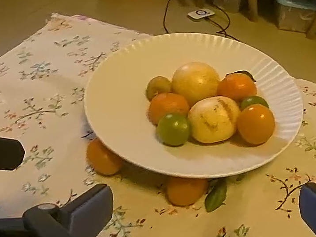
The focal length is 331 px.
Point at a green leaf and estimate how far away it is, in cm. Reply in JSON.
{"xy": [216, 195], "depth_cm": 27.1}
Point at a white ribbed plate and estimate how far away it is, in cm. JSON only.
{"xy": [116, 94], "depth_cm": 32.1}
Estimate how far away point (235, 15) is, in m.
1.214
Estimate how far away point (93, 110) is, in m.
0.286
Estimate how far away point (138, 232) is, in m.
0.245
